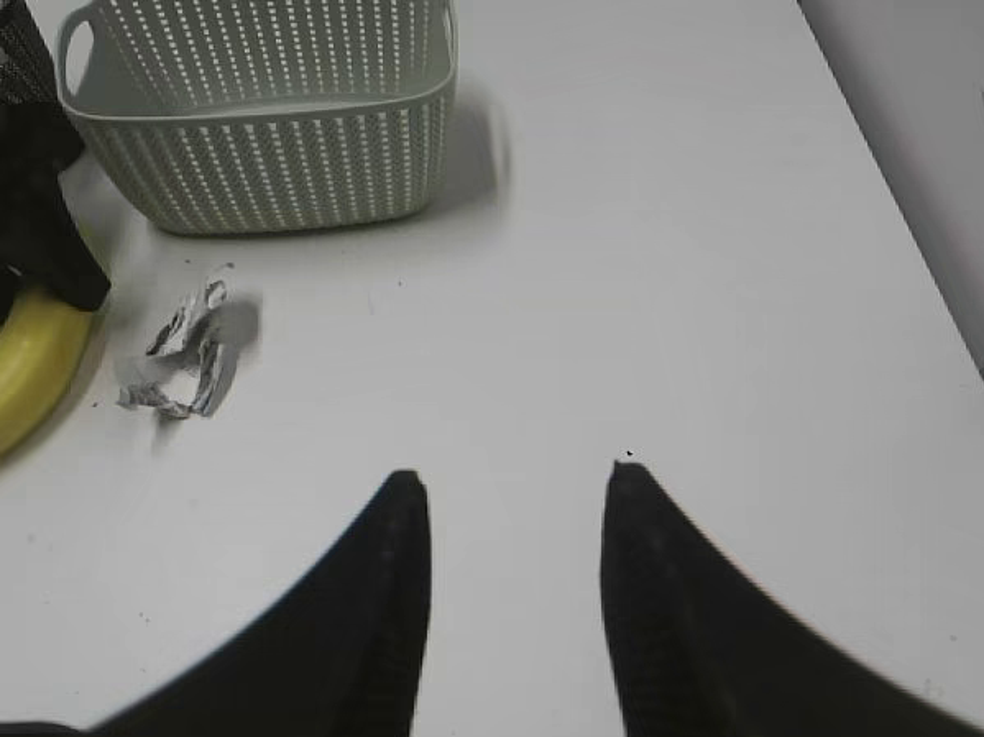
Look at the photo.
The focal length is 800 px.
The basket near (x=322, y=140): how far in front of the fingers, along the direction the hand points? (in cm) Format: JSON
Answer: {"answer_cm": 32.6}
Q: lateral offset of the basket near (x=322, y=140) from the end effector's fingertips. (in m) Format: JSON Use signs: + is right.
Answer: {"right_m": -0.095}
